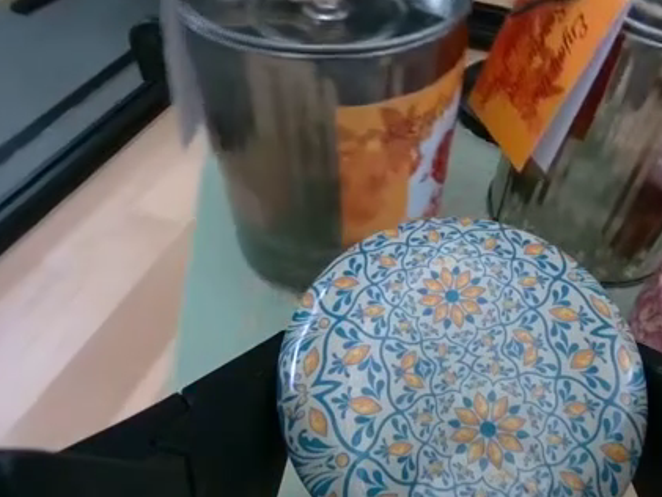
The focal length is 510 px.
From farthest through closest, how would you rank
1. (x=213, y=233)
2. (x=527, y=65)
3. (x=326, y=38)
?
(x=213, y=233)
(x=527, y=65)
(x=326, y=38)

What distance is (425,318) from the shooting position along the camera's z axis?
85 mm

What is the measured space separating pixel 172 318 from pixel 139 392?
0.166 feet

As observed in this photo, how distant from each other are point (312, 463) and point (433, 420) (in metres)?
0.020

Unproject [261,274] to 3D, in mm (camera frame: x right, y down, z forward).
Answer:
(-23, 9, 182)

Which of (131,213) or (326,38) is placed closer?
(326,38)

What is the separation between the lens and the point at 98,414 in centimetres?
29.7

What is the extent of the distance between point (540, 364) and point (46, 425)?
0.969 feet

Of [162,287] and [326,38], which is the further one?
[162,287]

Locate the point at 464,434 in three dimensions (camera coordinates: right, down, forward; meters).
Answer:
(0.021, 0.029, 0.077)

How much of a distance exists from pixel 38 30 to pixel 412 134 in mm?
2715

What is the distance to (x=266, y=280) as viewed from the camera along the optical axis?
181mm

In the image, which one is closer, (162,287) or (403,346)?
(403,346)

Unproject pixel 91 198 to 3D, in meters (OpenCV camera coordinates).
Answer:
(-0.177, -0.037, 0.411)

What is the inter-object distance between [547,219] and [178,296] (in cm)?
25.3

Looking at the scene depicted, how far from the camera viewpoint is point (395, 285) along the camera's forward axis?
0.290 ft

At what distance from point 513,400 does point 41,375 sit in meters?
0.310

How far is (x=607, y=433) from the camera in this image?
0.242 feet

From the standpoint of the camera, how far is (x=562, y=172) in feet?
0.492

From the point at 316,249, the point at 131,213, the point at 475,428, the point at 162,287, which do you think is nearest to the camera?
the point at 475,428

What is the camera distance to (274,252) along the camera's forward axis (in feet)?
0.543

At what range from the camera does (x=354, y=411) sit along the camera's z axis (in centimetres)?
8.0

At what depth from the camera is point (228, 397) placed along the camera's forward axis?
2.98 inches
